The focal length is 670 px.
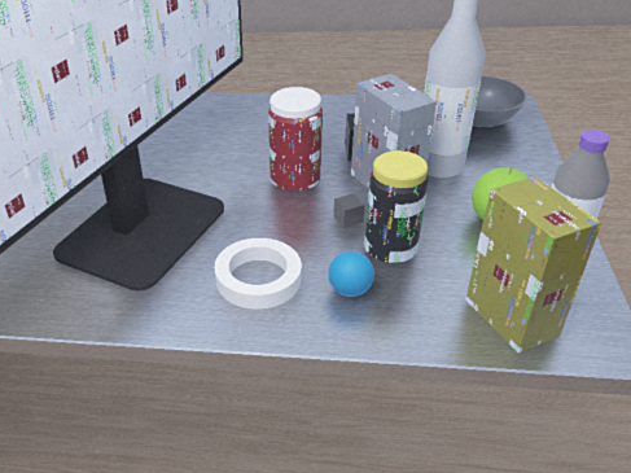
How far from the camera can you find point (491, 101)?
4.065ft

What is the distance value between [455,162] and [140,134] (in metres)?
0.482

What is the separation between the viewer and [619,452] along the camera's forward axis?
1593 millimetres

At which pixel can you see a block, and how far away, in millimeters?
(349, 210), 946 millimeters

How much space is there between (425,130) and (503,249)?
256mm

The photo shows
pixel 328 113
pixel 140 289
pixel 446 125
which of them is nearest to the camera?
pixel 140 289

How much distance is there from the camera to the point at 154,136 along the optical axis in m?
1.157

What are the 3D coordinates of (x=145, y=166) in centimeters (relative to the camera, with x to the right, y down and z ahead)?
(-28.0, -11.6, 108.1)

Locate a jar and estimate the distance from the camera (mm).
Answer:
(296, 139), 967 mm

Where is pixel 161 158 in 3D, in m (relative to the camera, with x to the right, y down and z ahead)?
(-0.258, -0.131, 1.100)

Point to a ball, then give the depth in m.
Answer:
[351,274], 0.814 m

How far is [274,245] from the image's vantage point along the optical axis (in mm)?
889

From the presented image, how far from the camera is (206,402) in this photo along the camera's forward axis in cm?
164.9

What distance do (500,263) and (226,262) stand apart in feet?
1.090

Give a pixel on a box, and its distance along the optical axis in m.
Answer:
(530, 261), 0.724 m

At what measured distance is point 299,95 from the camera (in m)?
0.977

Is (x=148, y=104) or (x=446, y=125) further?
(x=446, y=125)

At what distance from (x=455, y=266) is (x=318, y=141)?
268 mm

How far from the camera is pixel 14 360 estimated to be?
5.666 feet

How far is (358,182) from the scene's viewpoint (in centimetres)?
105.4

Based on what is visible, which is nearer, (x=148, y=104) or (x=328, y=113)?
(x=148, y=104)
